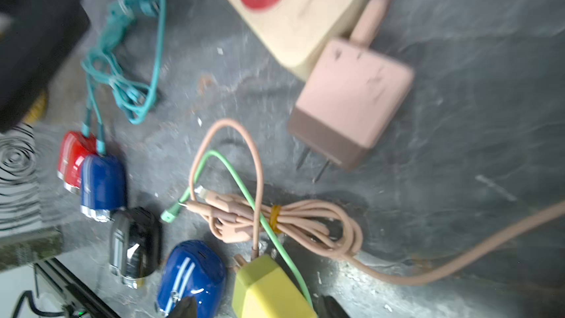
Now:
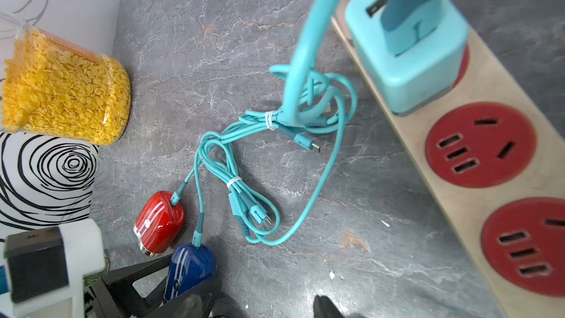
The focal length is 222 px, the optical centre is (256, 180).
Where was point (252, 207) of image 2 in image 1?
[128, 90]
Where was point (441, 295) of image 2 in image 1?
[261, 85]
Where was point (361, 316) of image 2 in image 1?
[222, 141]
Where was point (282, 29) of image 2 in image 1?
out of view
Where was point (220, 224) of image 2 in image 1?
[125, 136]
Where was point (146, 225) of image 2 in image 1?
[65, 162]
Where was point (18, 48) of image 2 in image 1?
out of view
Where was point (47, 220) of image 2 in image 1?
out of view
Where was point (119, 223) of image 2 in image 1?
[61, 191]
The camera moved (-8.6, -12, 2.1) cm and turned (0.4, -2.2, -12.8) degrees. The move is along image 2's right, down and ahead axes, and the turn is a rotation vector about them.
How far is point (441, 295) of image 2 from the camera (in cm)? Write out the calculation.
Same point in image 1: (261, 85)
Lens distortion: small, but non-square pixels can throw off triangulation
Depth: about 13.1 cm
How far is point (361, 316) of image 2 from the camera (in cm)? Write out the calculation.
Same point in image 1: (222, 141)
Lens distortion: small, but non-square pixels can throw off triangulation
Depth: about 15.5 cm
